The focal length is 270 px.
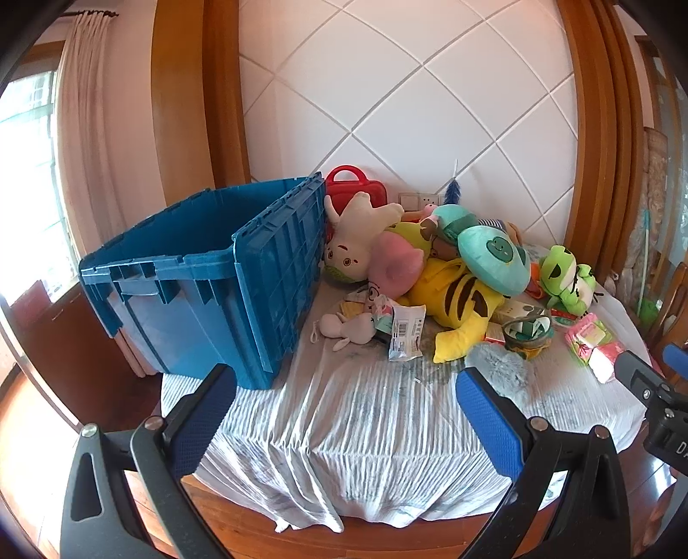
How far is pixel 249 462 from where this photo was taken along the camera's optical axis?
0.422 meters

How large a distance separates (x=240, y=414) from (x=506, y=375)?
1.543 feet

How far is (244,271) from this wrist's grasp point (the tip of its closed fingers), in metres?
0.199

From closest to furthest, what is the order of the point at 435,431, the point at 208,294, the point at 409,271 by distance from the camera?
the point at 208,294, the point at 435,431, the point at 409,271

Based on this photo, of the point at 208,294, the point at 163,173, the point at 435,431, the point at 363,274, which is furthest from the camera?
the point at 163,173

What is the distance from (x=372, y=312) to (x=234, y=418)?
1.164 feet

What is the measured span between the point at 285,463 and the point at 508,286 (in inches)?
20.98

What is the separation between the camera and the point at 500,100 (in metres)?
0.728

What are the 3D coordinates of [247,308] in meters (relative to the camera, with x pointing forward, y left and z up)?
(0.308, 0.117, -0.022)

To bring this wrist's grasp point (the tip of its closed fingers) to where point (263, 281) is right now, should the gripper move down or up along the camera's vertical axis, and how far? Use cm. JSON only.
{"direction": "up", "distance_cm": 4.8}

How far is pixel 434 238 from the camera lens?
62.9cm

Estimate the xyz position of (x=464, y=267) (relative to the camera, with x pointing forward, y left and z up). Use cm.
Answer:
(54.2, -26.7, 5.2)

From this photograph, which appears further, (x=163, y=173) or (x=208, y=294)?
(x=163, y=173)

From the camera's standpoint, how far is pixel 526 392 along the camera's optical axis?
359 mm

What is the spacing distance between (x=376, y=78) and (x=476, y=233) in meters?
0.797

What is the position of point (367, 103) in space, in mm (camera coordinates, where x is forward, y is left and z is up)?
(839, -93, 729)

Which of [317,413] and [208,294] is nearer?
[208,294]

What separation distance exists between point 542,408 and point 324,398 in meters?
0.421

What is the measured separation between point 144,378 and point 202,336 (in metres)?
1.578

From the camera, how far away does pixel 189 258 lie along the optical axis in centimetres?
27.8

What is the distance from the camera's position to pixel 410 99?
80.6 centimetres

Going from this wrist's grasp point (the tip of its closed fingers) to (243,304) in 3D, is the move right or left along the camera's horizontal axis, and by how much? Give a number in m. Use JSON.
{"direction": "left", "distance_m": 0.131}

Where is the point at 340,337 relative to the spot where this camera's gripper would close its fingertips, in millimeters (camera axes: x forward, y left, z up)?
(441, 6, -66)

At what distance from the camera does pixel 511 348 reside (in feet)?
1.546

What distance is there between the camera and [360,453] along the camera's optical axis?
355 millimetres

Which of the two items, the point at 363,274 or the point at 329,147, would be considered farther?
the point at 329,147

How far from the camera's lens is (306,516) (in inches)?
24.52
